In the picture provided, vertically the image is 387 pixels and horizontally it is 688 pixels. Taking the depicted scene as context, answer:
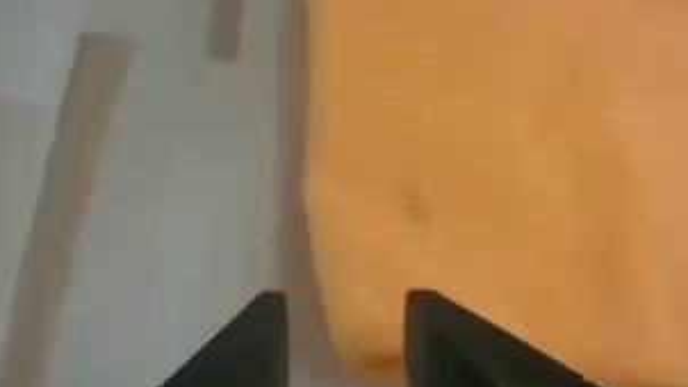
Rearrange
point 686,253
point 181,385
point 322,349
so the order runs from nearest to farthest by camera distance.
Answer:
point 181,385 → point 322,349 → point 686,253

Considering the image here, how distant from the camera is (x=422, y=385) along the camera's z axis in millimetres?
97

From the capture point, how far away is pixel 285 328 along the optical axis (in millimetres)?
94

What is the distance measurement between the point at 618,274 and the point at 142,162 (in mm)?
128

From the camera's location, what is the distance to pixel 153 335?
0.166m

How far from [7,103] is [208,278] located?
6.8 centimetres

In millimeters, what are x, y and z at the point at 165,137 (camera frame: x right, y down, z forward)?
(-47, -14, 189)

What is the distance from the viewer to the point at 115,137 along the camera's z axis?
18.4cm

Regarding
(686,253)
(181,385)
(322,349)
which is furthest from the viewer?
(686,253)

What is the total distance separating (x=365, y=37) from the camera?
21.8 cm

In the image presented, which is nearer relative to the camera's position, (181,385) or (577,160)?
(181,385)

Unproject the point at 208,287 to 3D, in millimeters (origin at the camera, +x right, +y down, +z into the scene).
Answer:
(-33, 23, 175)

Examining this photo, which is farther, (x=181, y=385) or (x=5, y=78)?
(x=5, y=78)

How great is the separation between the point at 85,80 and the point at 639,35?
0.569 feet

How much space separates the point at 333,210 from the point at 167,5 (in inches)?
3.03

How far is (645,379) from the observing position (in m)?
0.190

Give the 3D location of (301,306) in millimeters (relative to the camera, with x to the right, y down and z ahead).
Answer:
(-11, 28, 181)

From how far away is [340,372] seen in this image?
17.6 cm

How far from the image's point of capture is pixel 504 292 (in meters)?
0.191

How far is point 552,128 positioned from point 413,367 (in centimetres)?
13.5

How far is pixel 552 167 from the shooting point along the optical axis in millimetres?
213

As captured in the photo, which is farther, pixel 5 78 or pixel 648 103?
pixel 648 103

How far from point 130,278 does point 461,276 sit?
0.082 metres
